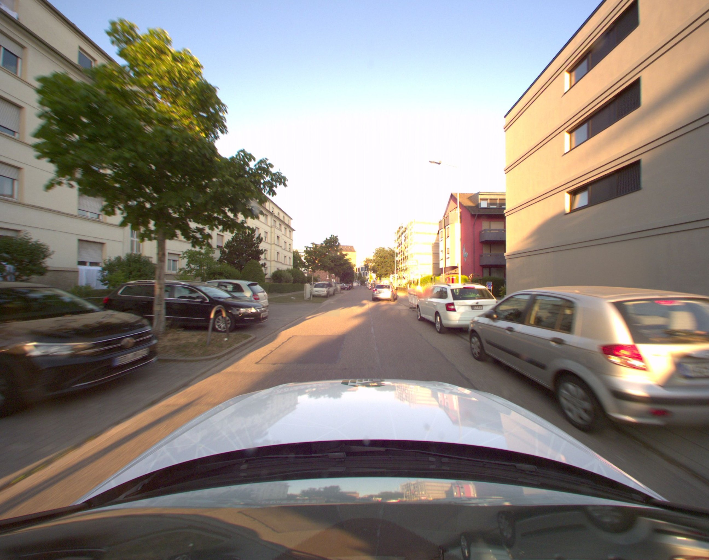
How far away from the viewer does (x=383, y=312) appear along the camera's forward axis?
1289 centimetres

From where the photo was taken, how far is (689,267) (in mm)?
7903

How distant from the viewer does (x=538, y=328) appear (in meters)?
3.46

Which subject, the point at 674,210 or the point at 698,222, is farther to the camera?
the point at 674,210

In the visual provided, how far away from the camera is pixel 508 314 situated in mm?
4355

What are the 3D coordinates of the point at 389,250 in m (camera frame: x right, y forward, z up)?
(7.45, 64.79, 6.76)

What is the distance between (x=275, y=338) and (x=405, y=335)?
11.6ft

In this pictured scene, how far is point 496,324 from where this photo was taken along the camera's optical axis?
444cm

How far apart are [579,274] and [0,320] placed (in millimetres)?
16734

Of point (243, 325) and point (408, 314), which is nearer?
point (243, 325)

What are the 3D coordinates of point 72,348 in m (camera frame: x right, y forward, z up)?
(-3.49, 3.23, -0.84)

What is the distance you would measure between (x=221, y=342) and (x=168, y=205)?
314 cm

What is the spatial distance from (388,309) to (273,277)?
35516mm

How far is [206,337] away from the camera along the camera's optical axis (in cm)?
652

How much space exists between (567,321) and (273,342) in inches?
236

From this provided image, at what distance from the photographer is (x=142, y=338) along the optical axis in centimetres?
402

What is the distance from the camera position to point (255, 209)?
7631 mm

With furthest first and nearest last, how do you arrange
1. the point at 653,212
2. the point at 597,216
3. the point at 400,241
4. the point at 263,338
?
the point at 400,241, the point at 597,216, the point at 653,212, the point at 263,338

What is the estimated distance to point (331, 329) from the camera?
27.6 feet

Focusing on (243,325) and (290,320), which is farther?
(290,320)

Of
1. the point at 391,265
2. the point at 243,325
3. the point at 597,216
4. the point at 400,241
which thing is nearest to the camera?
the point at 243,325

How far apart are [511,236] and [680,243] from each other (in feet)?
31.2

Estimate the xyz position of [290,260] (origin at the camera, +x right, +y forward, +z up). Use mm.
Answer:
(-15796, 61001, 3946)
